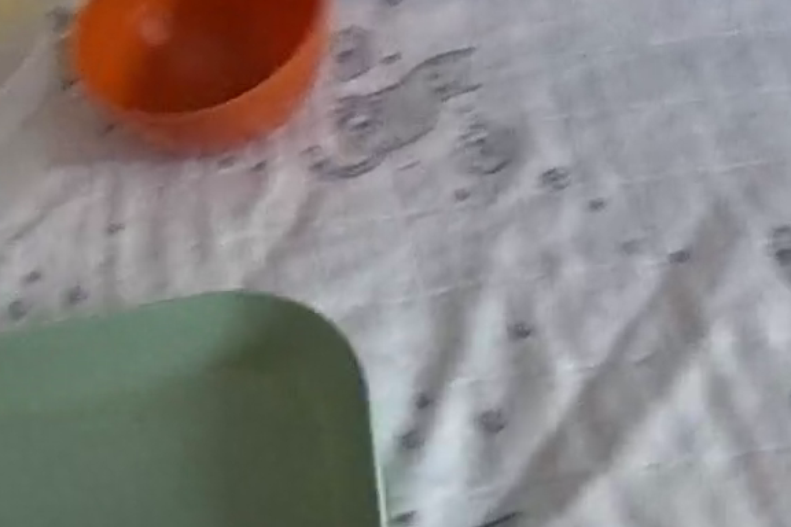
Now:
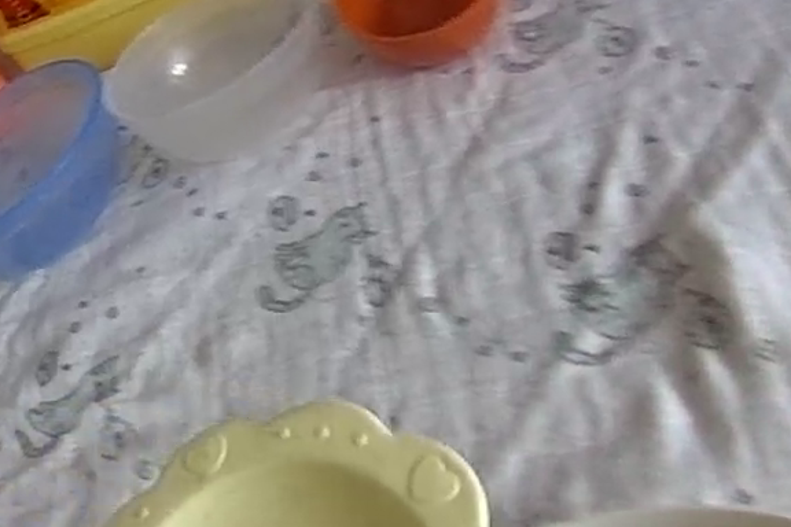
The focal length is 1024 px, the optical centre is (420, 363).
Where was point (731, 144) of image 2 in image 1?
[650, 360]
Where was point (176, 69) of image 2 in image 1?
out of view
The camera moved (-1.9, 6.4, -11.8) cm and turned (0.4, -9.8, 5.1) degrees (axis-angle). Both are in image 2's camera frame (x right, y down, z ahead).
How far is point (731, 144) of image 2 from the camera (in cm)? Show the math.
In image 1: (650, 360)
Lens distortion: too large to triangulate
Depth by eye ≈ 30.4 cm
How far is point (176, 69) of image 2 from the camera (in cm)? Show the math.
In image 1: out of view, so can't triangulate
Depth by eye ≈ 39.7 cm
